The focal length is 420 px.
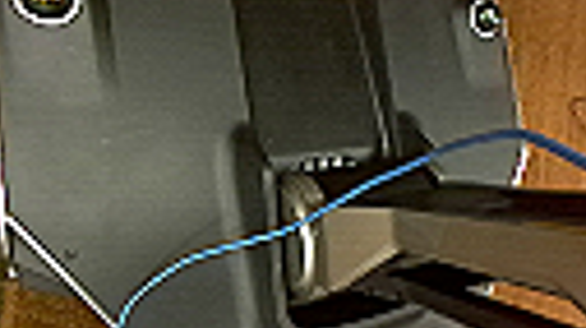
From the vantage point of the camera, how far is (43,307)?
25.07 inches

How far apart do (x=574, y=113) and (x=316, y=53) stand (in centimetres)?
91.2

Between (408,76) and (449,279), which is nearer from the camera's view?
(449,279)

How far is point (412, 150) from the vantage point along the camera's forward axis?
0.502 metres

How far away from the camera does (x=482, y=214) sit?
222mm

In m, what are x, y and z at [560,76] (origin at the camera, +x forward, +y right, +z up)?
(1.058, 0.693, 0.228)

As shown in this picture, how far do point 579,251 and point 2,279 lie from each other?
71.1 cm

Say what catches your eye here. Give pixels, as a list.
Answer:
- blue cable (269,237)

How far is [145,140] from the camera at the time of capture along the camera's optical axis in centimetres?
40.4

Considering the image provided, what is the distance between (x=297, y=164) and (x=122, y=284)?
217 millimetres

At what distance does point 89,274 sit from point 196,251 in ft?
0.298

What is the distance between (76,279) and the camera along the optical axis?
368 mm

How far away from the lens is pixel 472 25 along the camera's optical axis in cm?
57.4

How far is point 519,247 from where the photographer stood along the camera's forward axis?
198 mm

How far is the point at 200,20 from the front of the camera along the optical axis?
0.437m

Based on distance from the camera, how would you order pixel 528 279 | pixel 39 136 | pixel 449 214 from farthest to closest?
pixel 39 136 → pixel 449 214 → pixel 528 279

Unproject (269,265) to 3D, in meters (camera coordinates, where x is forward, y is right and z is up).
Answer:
(0.399, -0.022, -0.097)

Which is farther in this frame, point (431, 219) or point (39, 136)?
point (39, 136)
